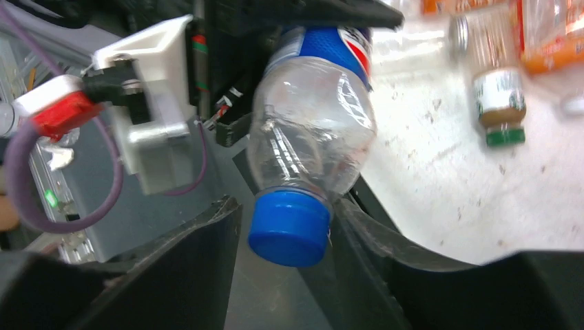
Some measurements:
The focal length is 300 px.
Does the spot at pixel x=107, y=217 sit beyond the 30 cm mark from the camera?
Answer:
yep
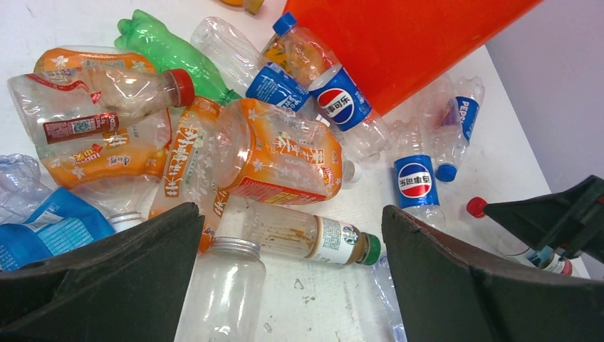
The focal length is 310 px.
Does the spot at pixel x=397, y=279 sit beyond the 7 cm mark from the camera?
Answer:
yep
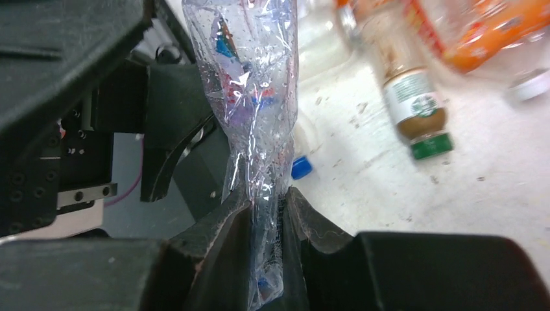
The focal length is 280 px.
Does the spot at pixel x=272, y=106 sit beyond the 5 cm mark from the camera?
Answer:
yep
